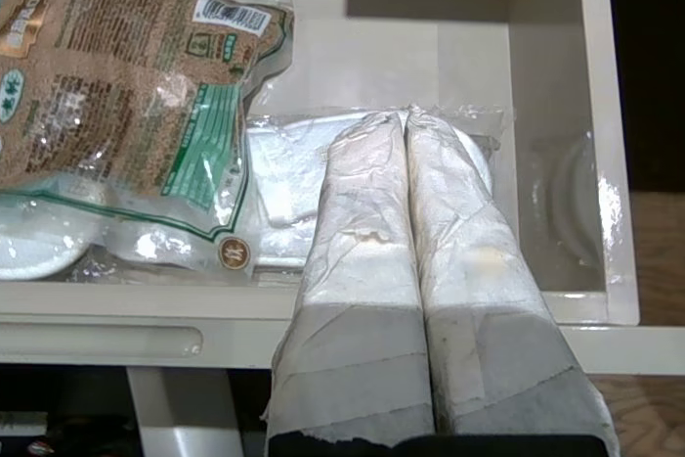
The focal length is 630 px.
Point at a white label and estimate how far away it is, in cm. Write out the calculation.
Position in the image: (242, 18)
Endpoints: (194, 8), (268, 23)
Size in pixels = sqrt((268 - 194)^2 + (23 - 8)^2) = 76 px
True size ≈ 5.3 cm
Distance from the camera = focal length * true size / size in pixels = 630 * 5.3 / 76 = 43.9 cm
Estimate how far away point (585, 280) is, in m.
0.33
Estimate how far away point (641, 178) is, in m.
0.89
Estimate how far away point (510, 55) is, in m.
0.48
